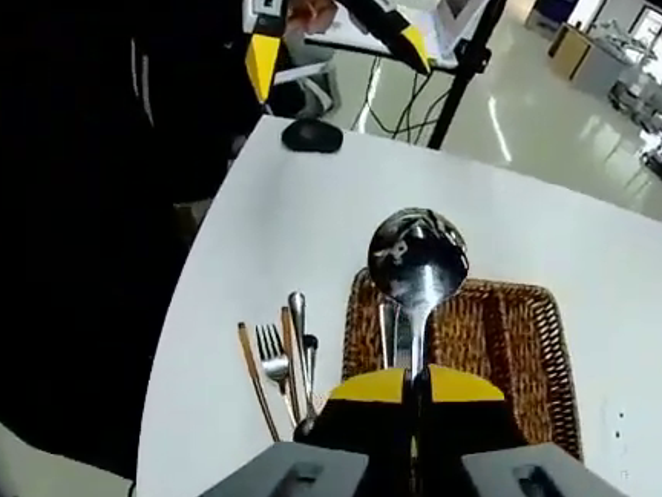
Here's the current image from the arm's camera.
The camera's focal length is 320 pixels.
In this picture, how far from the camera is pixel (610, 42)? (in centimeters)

280.2

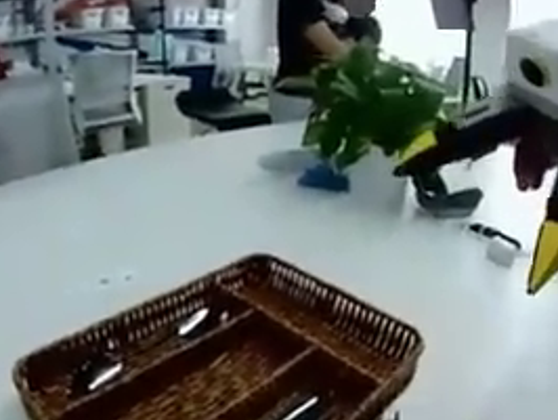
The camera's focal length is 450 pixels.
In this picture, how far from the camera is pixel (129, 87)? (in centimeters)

273.8

